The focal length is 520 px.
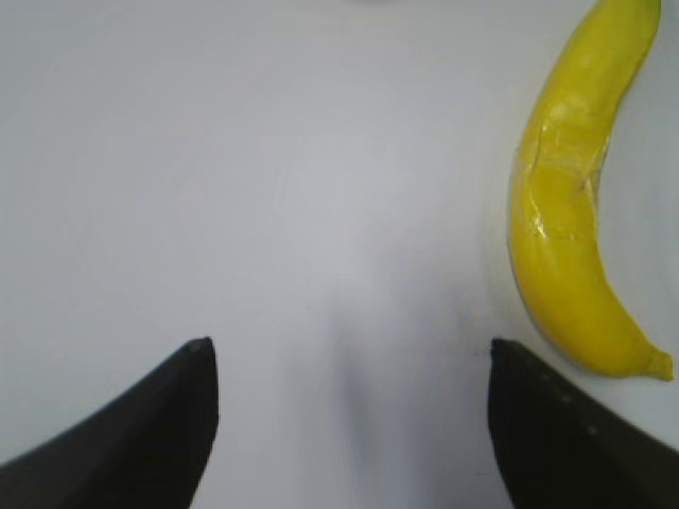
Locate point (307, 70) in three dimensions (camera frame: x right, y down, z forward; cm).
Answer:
(-1.5, -7.1, 22.0)

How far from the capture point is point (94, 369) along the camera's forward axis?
23.7 centimetres

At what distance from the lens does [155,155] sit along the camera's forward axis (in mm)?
229

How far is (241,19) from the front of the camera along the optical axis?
8.76 inches

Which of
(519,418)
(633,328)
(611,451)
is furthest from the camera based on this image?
(633,328)

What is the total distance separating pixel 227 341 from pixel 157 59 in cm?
12.6

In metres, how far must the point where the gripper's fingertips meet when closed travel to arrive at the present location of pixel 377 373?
0.111

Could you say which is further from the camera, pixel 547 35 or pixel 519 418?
pixel 547 35

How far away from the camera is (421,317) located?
0.733 feet

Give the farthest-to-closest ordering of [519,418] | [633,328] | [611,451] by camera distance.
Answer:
[633,328] → [519,418] → [611,451]

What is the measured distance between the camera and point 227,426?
23.3cm

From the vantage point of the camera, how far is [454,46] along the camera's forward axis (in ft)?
0.701

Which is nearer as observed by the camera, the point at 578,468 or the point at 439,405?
the point at 578,468

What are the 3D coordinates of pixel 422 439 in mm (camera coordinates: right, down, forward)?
(35, 87, 229)

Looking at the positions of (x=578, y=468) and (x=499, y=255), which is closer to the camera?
(x=578, y=468)

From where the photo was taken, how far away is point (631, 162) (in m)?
0.206

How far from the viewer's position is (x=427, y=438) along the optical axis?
0.229 metres

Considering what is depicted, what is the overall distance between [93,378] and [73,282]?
44 mm

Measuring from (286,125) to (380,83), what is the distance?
43 mm

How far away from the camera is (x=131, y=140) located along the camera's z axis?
23.0 cm

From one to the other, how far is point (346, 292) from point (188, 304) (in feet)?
0.231

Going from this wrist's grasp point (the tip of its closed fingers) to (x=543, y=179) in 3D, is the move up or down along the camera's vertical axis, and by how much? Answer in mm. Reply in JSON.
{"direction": "up", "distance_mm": 55}

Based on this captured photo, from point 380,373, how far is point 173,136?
0.137m

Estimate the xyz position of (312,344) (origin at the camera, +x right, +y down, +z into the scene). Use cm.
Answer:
(-1.3, 4.6, 22.7)

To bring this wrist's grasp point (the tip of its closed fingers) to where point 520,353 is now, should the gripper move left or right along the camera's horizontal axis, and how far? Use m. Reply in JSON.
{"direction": "right", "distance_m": 0.034}

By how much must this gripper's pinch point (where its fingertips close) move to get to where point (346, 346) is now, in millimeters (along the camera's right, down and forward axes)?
(-1, 14, 107)

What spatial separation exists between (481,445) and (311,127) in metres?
0.155
